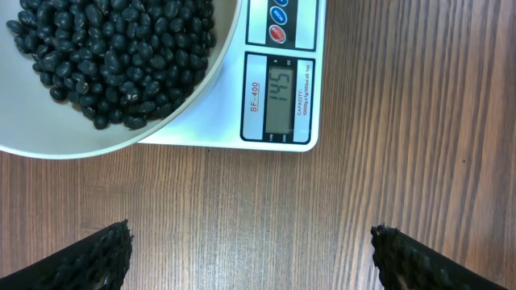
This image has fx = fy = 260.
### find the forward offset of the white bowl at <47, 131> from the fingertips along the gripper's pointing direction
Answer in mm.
63 mm.

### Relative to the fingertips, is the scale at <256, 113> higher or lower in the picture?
Higher.

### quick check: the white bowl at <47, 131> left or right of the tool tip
Left.

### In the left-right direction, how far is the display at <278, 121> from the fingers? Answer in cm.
Right by 1.6 cm.

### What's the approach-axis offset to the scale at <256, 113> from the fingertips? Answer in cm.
11.9 cm.

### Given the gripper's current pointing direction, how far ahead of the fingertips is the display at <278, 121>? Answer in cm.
11.9 cm.

